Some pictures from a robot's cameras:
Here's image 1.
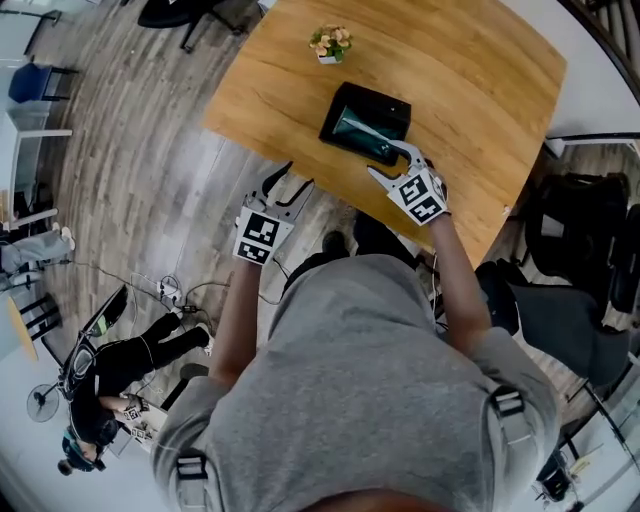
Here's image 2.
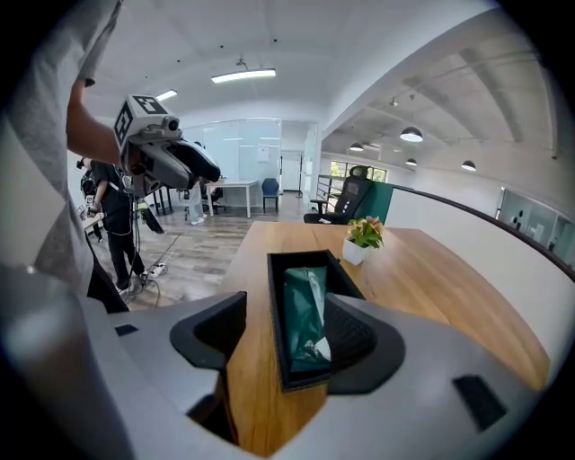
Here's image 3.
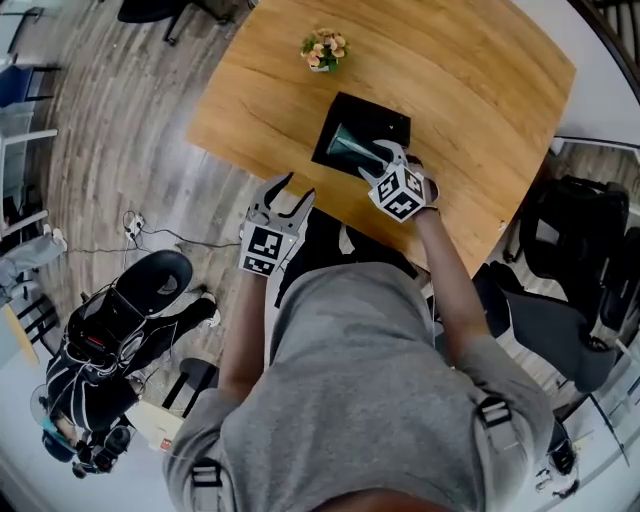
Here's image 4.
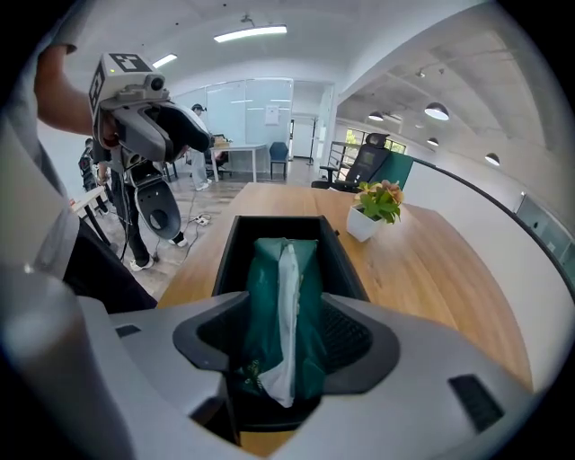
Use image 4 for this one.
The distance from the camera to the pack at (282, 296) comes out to 0.102 metres.
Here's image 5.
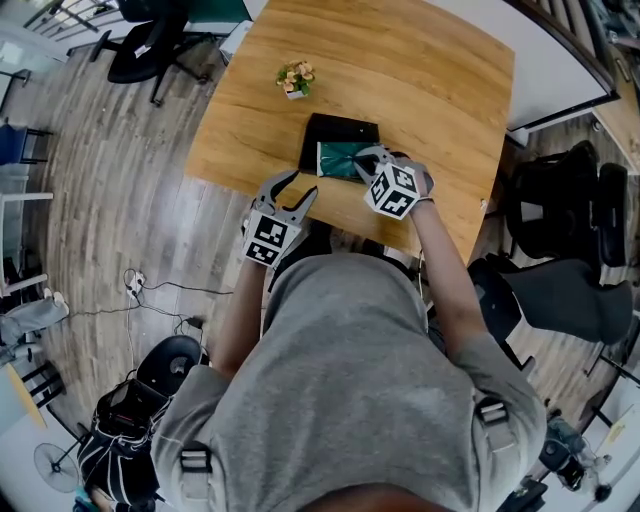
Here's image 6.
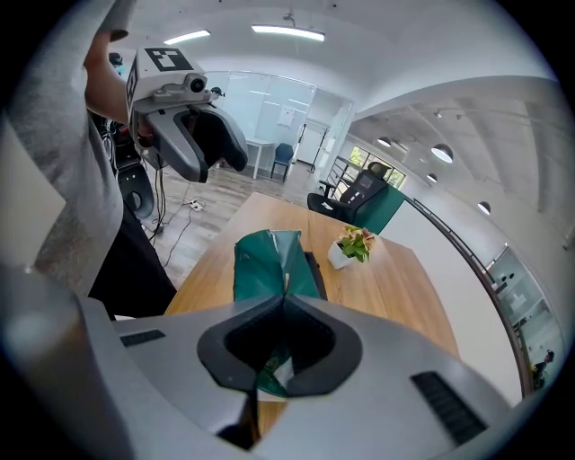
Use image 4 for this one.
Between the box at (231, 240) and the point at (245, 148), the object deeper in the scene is the point at (245, 148).
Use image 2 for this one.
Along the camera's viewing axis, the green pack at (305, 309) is 0.160 metres out.
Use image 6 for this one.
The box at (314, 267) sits 0.257 metres from the camera.
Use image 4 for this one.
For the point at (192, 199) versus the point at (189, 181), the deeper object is the point at (189, 181).
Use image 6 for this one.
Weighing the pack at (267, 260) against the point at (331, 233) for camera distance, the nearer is the pack at (267, 260).
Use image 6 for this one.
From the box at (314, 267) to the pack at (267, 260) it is 0.147 metres.
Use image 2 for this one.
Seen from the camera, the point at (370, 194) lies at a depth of 1.323 metres.
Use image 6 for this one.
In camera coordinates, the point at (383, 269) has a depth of 0.467 metres.
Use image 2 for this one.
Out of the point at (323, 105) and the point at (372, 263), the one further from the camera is the point at (323, 105).
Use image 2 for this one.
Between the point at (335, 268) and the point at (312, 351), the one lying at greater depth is the point at (335, 268).
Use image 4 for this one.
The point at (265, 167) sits 3.415 metres from the camera.
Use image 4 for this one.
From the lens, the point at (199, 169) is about 2.230 metres away.
